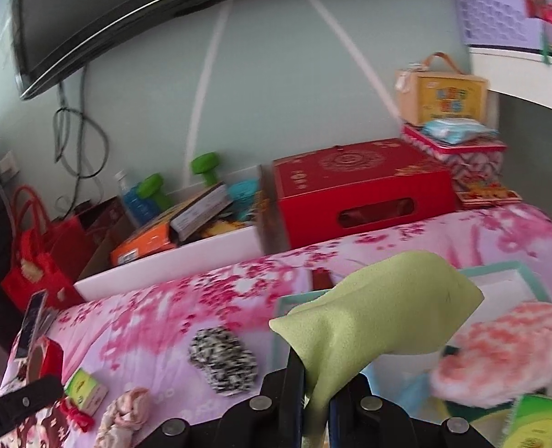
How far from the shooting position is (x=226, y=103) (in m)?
0.634

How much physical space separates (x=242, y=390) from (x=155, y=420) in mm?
112

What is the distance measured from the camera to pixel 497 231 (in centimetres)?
32.3

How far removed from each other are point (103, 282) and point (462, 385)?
57.0cm

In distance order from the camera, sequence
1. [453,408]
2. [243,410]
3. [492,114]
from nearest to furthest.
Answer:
[243,410] → [453,408] → [492,114]

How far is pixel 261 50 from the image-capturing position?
0.574m

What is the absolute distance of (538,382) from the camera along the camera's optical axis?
98 millimetres

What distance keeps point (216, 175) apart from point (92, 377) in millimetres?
521

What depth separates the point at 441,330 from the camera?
0.096m

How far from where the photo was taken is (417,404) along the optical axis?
0.477 ft

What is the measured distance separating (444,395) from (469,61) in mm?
777

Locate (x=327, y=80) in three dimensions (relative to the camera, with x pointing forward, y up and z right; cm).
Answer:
(61.4, 35.3, 11.1)

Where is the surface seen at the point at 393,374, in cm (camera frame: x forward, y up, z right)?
(21.1, -13.4, 10.5)

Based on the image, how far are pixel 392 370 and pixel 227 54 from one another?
2.253 feet

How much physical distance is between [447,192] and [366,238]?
8.74 inches

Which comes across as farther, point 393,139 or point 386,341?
point 393,139

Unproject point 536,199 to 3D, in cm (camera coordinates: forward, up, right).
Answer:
(75.6, 15.9, 100.2)

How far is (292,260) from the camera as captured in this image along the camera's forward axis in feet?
1.300

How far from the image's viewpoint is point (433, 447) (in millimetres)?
48

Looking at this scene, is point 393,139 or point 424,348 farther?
point 393,139

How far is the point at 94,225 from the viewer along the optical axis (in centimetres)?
59.6

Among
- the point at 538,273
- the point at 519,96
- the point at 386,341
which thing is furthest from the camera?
the point at 519,96

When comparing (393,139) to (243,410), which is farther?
(393,139)
